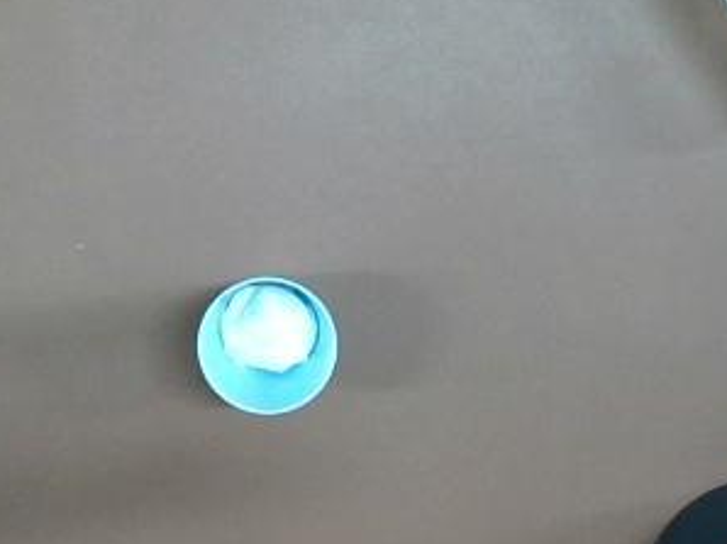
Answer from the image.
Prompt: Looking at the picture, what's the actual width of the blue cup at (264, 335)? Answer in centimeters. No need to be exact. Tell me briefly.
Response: Roughly 8 cm.

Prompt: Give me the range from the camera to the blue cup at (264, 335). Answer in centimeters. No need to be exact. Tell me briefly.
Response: 59 cm, roughly.

